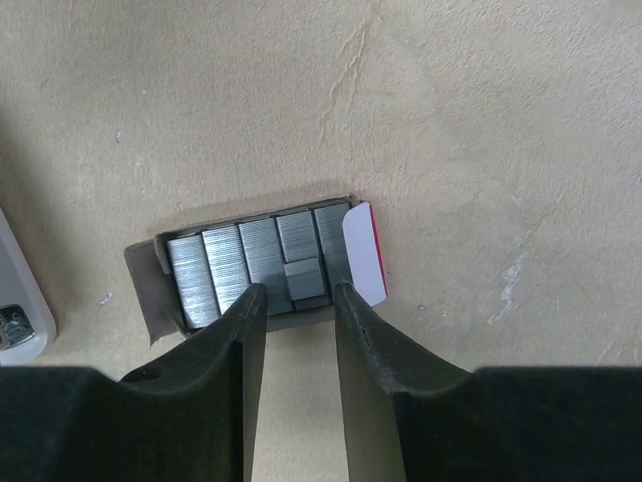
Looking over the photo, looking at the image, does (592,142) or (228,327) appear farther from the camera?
(592,142)

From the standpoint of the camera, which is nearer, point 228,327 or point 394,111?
point 228,327

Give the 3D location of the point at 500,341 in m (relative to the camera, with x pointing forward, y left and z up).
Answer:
(0.172, -0.070, -0.039)

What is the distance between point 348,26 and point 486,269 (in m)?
0.100

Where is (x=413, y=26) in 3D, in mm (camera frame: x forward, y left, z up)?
(149, -31, 72)

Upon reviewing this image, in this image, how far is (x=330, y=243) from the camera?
151 mm

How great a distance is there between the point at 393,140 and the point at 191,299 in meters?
0.091

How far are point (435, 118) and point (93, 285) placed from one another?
0.137 m

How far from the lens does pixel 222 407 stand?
69 millimetres

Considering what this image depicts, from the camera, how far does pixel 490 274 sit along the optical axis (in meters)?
0.167

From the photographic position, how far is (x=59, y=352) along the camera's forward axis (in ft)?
0.522

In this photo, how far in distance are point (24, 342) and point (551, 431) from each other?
0.553 feet

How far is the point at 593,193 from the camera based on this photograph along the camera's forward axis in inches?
6.47

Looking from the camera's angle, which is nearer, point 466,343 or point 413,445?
point 413,445

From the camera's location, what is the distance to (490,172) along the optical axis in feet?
0.525

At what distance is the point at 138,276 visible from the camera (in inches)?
5.94

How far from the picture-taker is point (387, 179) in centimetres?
15.7
